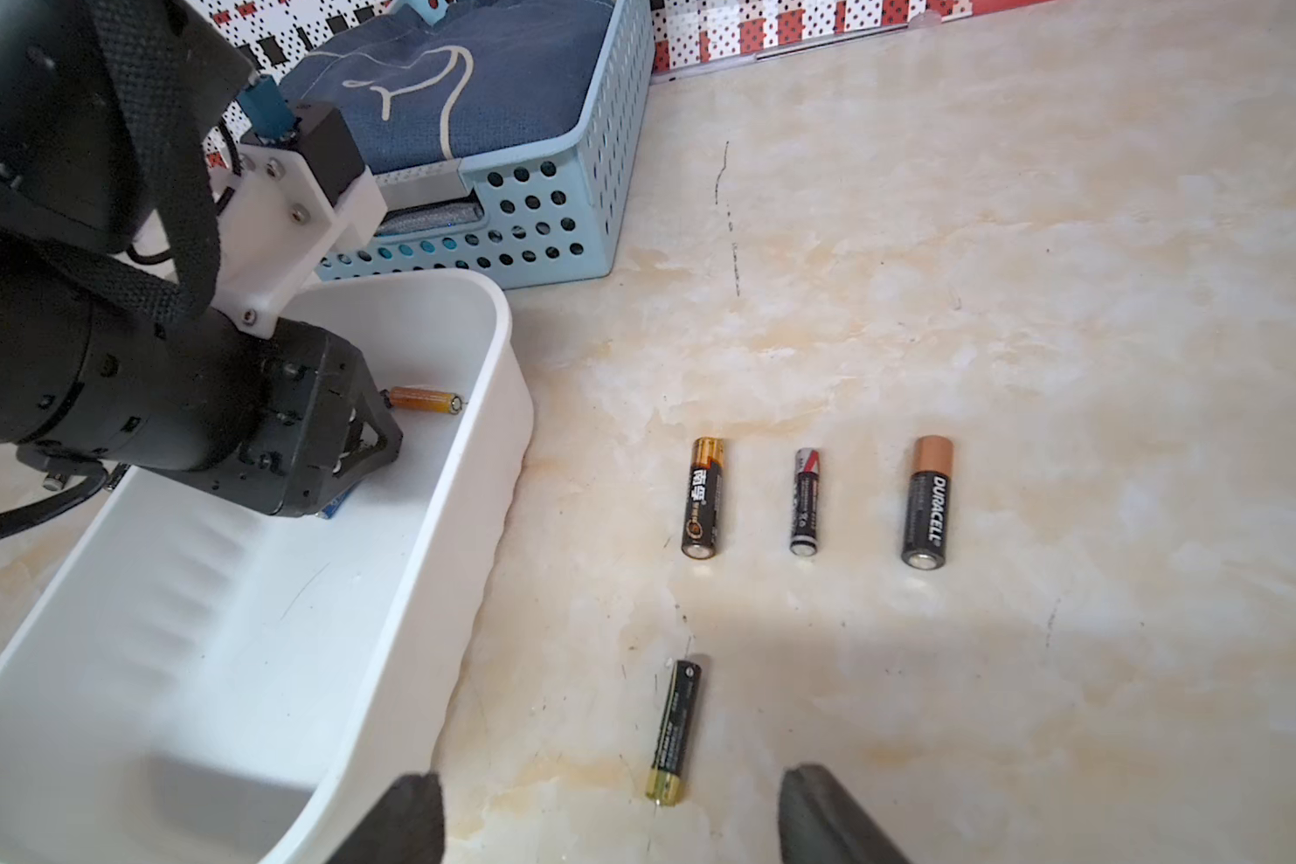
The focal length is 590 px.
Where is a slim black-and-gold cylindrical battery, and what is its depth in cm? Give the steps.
Pixel: (932, 452)
Edge pixels: (922, 569), (932, 435)
Span in pixels = √((932 − 922)² + (569 − 435)²) = 134 px
Real span ≈ 5.2 cm
Depth = focal length × real span ÷ span in pixels = 590 × 5.2 ÷ 134 = 22.9 cm
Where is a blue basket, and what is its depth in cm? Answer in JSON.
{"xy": [548, 190], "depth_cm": 30.8}
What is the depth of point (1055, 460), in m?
0.228
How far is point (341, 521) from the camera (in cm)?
29.9
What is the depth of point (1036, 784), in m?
0.176
